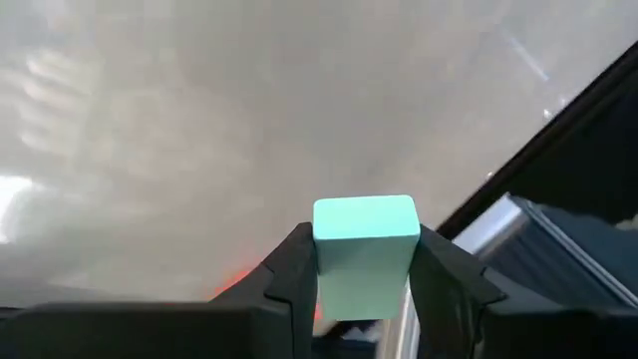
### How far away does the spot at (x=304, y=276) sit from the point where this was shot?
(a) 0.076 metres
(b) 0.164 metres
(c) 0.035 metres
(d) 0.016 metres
a

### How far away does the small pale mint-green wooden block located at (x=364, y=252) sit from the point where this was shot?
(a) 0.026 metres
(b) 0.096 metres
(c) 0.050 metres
b

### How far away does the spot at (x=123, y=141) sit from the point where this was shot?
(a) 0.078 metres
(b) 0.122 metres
b

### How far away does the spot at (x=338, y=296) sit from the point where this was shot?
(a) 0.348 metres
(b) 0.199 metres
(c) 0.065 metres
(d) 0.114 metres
d

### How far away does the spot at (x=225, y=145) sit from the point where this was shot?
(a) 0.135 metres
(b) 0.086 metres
a

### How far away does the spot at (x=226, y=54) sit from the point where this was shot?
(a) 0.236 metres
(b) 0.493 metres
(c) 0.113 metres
c

